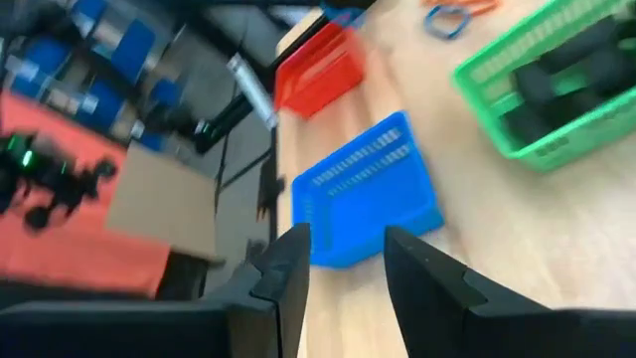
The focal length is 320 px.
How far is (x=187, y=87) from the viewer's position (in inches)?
161.99

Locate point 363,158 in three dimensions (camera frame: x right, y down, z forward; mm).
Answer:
(48, -25, 352)

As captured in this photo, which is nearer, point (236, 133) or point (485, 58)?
point (485, 58)

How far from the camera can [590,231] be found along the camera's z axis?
216mm

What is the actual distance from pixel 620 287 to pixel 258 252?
13.94 inches

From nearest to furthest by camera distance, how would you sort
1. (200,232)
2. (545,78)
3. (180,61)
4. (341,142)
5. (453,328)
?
(453,328) < (545,78) < (341,142) < (200,232) < (180,61)

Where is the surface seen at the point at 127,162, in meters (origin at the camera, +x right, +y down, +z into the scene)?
(-1.311, -0.129, 2.189)

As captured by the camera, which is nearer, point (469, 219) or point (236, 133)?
point (469, 219)

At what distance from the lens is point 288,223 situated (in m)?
0.45

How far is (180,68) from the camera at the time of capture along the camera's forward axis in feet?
14.25

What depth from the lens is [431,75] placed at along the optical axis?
0.38 meters

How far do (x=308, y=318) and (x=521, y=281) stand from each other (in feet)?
0.70

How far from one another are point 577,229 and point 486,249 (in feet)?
0.20

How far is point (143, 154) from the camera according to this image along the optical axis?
2.35 meters

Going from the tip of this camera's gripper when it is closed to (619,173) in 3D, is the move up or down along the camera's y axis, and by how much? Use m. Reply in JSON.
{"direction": "up", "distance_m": 0.024}

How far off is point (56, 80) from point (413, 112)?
11.154ft

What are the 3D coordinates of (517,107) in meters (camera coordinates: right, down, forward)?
(0.166, -0.061, 0.267)

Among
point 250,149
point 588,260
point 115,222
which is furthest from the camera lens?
point 250,149

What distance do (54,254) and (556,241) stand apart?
204.9cm

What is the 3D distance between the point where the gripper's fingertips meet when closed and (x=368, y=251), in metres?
0.21

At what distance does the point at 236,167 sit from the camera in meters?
2.58

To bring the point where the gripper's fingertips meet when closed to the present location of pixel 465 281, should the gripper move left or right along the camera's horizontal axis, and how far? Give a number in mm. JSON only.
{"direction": "right", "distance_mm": 20}

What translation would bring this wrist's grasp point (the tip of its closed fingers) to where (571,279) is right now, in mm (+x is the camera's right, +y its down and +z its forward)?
(158, 47, 103)

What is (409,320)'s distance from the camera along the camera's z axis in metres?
0.08

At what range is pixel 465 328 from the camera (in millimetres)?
58

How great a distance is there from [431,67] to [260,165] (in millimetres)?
1980

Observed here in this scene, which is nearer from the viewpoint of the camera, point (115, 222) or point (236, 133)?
point (115, 222)
